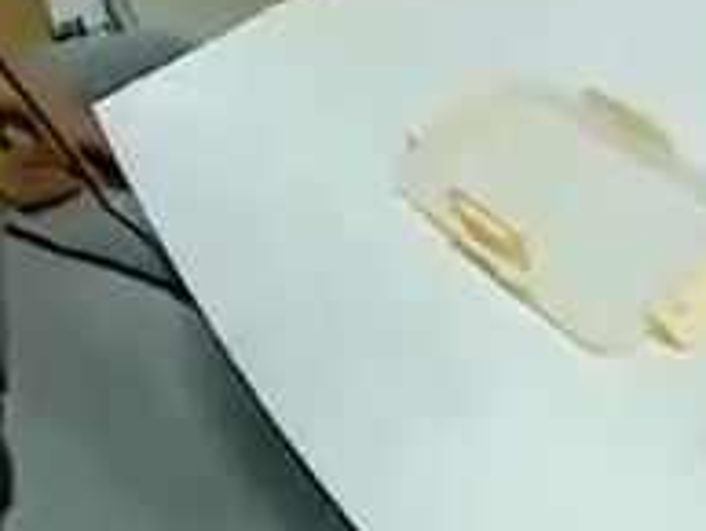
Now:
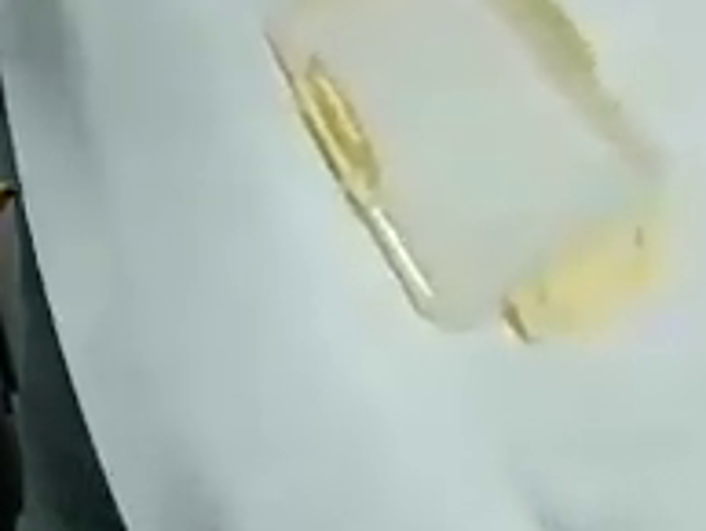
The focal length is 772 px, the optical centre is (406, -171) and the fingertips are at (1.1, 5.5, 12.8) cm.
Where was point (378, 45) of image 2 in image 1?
[498, 170]
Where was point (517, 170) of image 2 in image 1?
[631, 230]
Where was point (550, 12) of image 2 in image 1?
[623, 112]
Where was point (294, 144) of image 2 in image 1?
[450, 262]
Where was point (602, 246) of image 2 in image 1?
out of view
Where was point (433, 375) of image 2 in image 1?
[604, 389]
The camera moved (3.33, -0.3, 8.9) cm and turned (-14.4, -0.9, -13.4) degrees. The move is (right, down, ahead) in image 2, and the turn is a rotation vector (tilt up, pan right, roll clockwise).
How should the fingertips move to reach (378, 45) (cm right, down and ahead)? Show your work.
In image 1: (498, 170)
Lens distortion: too large to triangulate
Estimated depth ≈ 32.9 cm
Right of the camera ≈ -1.2 cm
Down from the camera ≈ 9.5 cm
From the fingertips = (right, down, depth) - fingertips = (-1.2, 9.5, 32.9) - (1.1, 5.5, 12.8) = (-2.3, 4.0, 20.1) cm
Would the fingertips close on that exact spot? no
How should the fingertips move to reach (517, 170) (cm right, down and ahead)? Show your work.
In image 1: (631, 230)
Lens distortion: too large to triangulate
Estimated depth ≈ 27.2 cm
Right of the camera ≈ 4.2 cm
Down from the camera ≈ 13.0 cm
From the fingertips = (right, down, depth) - fingertips = (4.2, 13.0, 27.2) - (1.1, 5.5, 12.8) = (3.1, 7.5, 14.4) cm
Would the fingertips close on that exact spot? no
